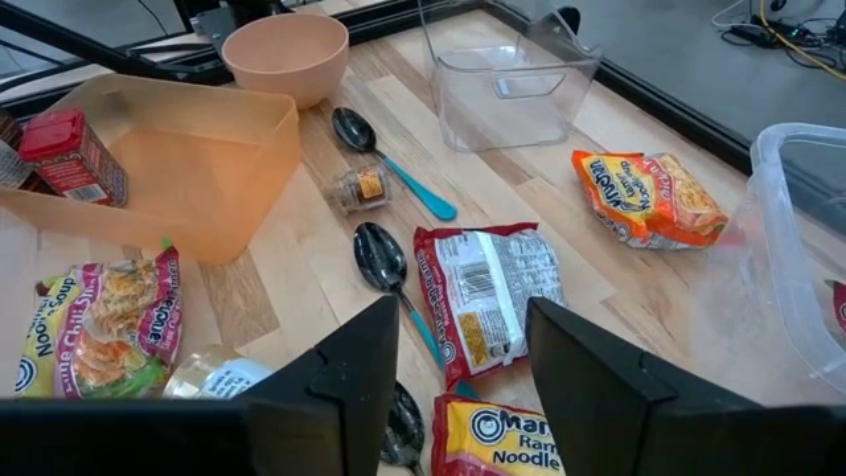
Measured from the gripper's fingertips, the farther of the small spice jar and the red-and-silver packet located at column 483, row 294 is the small spice jar.
The red-and-silver packet located at column 483, row 294, compared to the orange ramen packet located at column 649, row 196, appears on the left side in the image.
Sliding the red-and-silver packet located at column 483, row 294 over to the orange ramen packet located at column 649, row 196 would move it in the image in this vertical direction: up.
